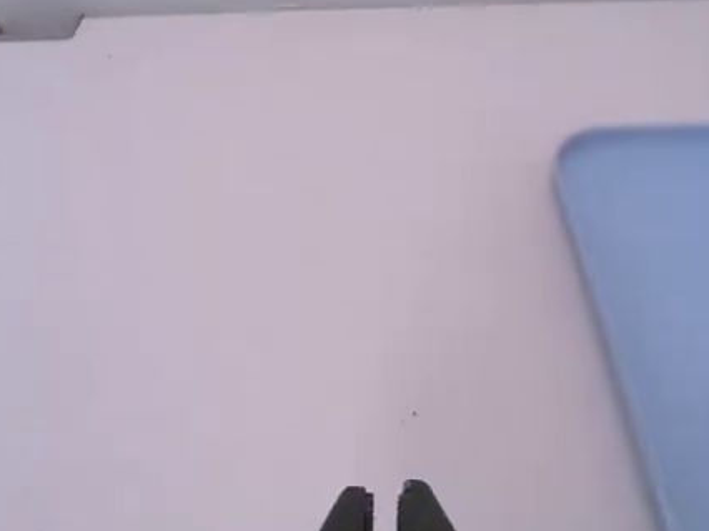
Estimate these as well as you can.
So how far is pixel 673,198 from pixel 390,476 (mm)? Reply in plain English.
I'd say 215 millimeters.
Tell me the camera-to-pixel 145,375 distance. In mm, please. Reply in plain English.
Looks like 284 millimeters.
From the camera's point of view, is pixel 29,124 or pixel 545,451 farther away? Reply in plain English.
It would be pixel 29,124.
